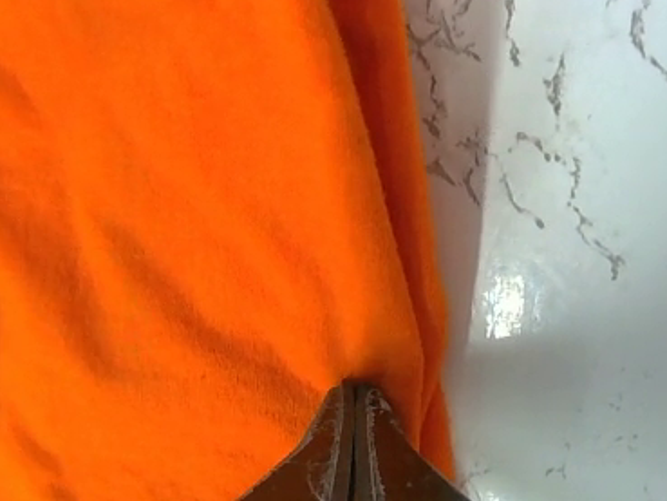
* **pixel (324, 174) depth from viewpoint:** 14 cm
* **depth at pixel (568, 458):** 13 cm
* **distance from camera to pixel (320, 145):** 14 cm
